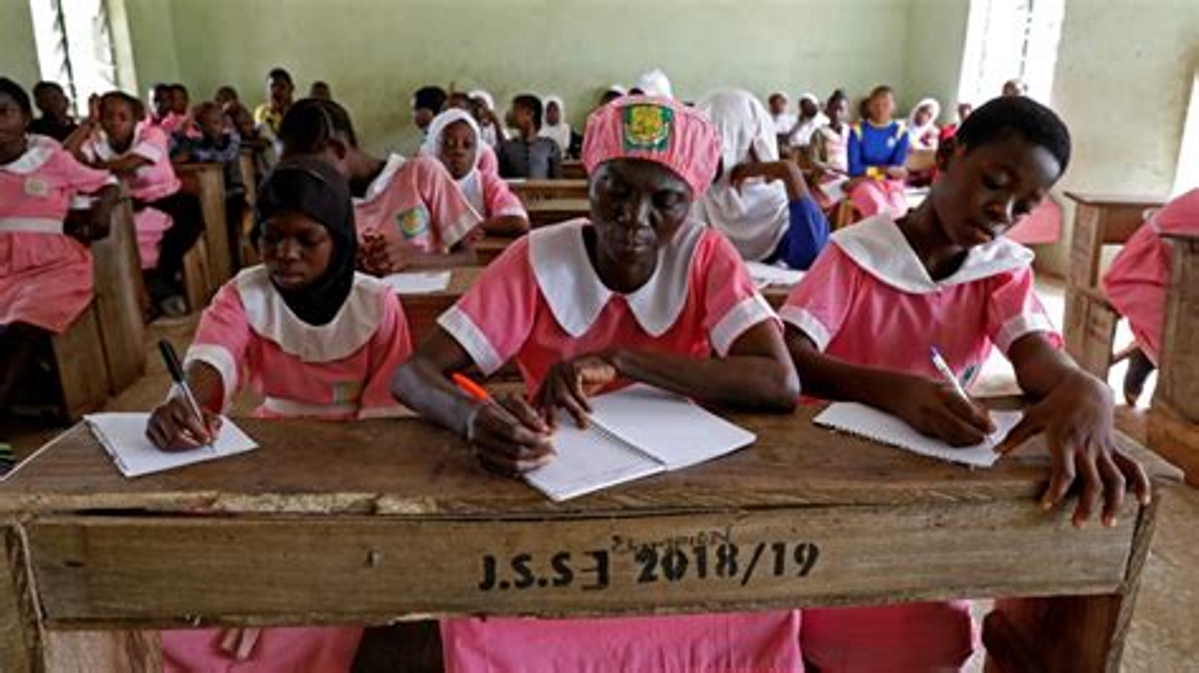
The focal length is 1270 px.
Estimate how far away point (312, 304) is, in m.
2.061
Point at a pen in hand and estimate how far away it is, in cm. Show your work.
Location: (183, 388)
Edges: (160, 340), (213, 451)
Size in pixels = sqrt((213 - 160)^2 + (451 - 340)^2) = 123 px
True size ≈ 15.0 cm
Distance from the camera = focal length * true size / size in pixels = 1270 * 15.0 / 123 = 154.9 cm
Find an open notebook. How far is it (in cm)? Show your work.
Location: (633, 441)
Edges: (527, 474), (752, 433)
Size in pixels = sqrt((752 - 527)^2 + (474 - 433)^2) = 229 px
True size ≈ 27.5 cm
Distance from the camera = focal length * true size / size in pixels = 1270 * 27.5 / 229 = 152.5 cm
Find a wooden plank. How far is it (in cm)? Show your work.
Location: (560, 562)
Edges: (36, 570), (1129, 547)
Size in pixels = sqrt((1129 - 36)^2 + (570 - 547)^2) = 1093 px
True size ≈ 123.4 cm
Distance from the camera = focal length * true size / size in pixels = 1270 * 123.4 / 1093 = 143.4 cm
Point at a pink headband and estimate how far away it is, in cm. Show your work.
Location: (653, 137)
Edges: (588, 122), (719, 153)
Size in pixels = sqrt((719 - 588)^2 + (153 - 122)^2) = 135 px
True size ≈ 18.4 cm
Distance from the camera = focal length * true size / size in pixels = 1270 * 18.4 / 135 = 173.1 cm
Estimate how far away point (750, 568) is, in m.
1.452
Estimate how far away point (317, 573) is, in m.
1.420
